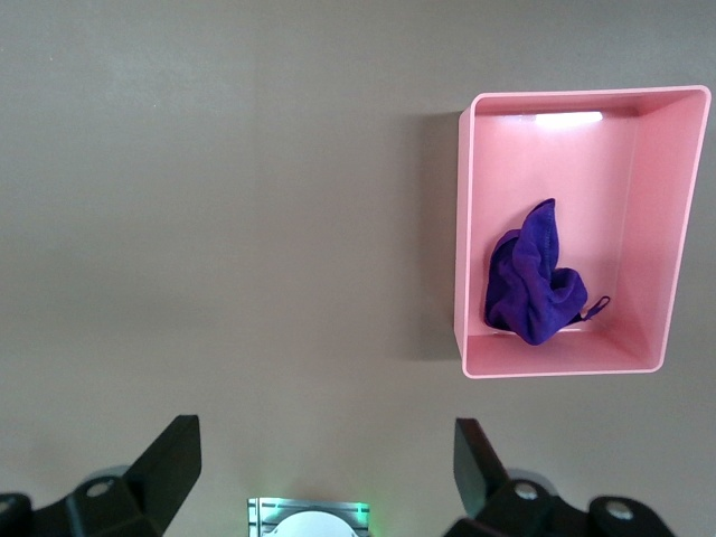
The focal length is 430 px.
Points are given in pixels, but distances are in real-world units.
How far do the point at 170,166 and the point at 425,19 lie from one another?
0.36 metres

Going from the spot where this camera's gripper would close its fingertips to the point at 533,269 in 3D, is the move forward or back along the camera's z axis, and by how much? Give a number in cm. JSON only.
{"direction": "forward", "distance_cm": 35.0}

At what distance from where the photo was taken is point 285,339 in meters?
0.61

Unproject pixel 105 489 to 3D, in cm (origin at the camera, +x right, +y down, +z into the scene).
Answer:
(-6.3, 5.4, 10.6)

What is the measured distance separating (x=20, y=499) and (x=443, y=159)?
51.4 cm

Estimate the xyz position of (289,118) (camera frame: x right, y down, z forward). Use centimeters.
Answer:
(-8.8, -18.7, 52.9)

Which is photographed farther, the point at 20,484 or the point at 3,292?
the point at 20,484

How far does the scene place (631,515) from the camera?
0.09 metres

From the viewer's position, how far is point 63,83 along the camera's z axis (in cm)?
52.0

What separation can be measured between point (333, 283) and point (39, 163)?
40.5cm

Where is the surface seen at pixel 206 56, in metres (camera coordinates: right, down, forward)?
(-0.183, -0.254, 0.511)

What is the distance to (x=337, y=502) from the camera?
0.69 m

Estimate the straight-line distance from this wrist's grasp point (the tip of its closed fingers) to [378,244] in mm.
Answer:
421

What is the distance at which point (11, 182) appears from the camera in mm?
553

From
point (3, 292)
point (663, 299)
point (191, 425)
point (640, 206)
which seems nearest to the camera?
point (191, 425)

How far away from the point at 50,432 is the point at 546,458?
0.76 m

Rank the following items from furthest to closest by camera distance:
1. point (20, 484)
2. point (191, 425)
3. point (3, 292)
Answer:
point (20, 484)
point (3, 292)
point (191, 425)

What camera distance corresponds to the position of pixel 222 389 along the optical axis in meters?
0.63

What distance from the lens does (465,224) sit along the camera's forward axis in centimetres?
49.0

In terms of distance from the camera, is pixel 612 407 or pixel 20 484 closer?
pixel 612 407

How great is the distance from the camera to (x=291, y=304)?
23.49 inches

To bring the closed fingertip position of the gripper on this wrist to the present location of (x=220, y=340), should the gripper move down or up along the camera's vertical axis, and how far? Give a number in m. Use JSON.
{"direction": "down", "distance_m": 0.040}

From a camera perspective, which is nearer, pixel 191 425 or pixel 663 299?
pixel 191 425

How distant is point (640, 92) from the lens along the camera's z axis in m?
0.43

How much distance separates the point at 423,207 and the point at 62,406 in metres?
0.61

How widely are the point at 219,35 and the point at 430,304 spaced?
1.396 feet

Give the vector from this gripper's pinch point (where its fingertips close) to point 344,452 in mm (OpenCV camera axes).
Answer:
(-15, 220, 500)
